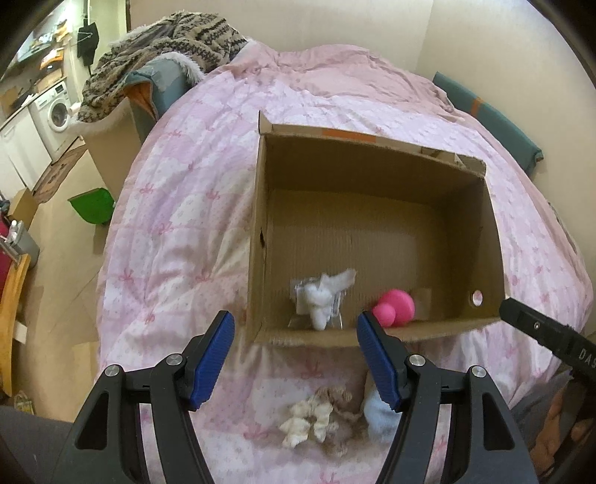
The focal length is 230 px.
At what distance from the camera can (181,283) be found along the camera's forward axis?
0.26 metres

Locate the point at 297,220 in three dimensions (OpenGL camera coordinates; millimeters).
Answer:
(2, 42, -288)

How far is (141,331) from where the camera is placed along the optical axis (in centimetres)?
21.2

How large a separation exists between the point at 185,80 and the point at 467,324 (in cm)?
77.9

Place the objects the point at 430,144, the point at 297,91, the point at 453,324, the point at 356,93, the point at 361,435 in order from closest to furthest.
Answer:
1. the point at 361,435
2. the point at 453,324
3. the point at 430,144
4. the point at 297,91
5. the point at 356,93

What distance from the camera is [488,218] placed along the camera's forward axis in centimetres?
21.3

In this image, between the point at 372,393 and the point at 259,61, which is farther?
the point at 259,61

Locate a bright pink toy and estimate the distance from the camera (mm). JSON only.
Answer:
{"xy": [395, 306], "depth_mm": 234}

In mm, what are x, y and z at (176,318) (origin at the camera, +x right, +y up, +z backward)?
(-132, -73, -224)

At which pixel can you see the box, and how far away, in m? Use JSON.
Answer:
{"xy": [373, 179], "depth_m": 0.263}

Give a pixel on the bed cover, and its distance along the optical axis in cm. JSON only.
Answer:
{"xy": [193, 208], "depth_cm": 30.6}

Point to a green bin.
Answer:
[93,205]

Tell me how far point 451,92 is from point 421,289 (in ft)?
4.83

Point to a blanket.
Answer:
[164,52]

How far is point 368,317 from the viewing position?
104 mm

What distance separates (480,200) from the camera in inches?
8.88

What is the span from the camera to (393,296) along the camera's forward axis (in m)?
0.24

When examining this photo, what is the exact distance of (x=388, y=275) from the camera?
0.911 ft

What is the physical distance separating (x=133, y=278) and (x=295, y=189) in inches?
9.94

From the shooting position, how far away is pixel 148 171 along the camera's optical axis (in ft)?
0.97

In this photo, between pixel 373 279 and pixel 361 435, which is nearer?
pixel 361 435

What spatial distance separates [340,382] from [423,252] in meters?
0.21
